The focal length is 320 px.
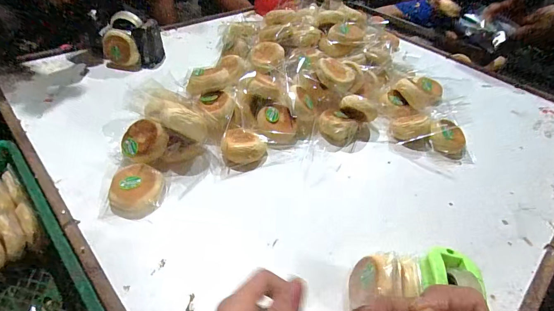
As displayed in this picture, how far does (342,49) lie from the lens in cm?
90.7

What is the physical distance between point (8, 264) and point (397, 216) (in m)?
0.735

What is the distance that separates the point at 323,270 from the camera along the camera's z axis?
516mm

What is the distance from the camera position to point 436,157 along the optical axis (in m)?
0.736

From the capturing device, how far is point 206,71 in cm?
71.5

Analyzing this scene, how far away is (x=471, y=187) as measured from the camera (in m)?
0.690

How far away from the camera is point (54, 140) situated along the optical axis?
0.661 meters

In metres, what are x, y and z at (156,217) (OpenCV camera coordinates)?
(-0.211, 0.109, 0.554)

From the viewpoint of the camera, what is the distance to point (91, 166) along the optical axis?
62.5 centimetres

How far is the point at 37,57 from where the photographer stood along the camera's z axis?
84.3 centimetres

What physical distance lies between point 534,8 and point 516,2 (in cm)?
6.8

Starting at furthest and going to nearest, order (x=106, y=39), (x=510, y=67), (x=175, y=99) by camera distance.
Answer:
(x=510, y=67) → (x=106, y=39) → (x=175, y=99)

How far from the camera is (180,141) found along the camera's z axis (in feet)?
2.104

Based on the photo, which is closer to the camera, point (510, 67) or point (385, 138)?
point (385, 138)

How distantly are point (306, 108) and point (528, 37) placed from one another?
1.036 metres

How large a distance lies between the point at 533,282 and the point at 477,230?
113 mm

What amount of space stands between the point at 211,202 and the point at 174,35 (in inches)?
27.76

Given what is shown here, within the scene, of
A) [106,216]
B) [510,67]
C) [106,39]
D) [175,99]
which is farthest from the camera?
[510,67]

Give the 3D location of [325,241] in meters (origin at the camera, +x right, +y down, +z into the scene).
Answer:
(0.085, 0.152, 0.558)

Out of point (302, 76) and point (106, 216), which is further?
point (302, 76)

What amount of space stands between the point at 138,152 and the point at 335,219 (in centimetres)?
39.6

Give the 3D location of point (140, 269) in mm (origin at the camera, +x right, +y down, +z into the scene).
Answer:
(-209, 175, 488)

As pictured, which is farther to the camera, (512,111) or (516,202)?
(512,111)
